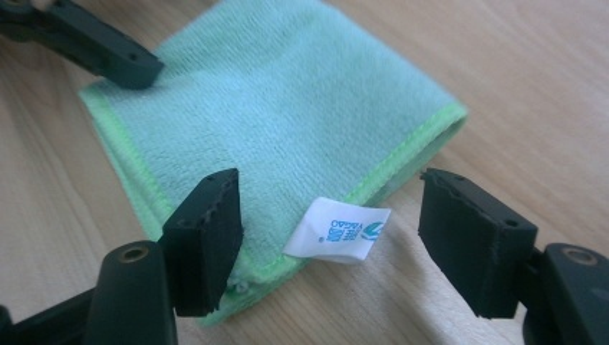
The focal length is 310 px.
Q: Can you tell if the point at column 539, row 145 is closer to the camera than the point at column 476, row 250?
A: no
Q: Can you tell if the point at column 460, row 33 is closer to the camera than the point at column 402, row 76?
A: no
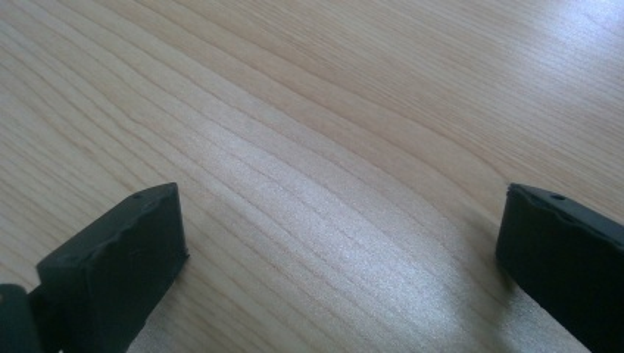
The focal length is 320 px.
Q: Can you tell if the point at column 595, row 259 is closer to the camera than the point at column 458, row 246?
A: yes
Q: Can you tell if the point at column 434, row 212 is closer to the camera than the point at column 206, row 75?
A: yes
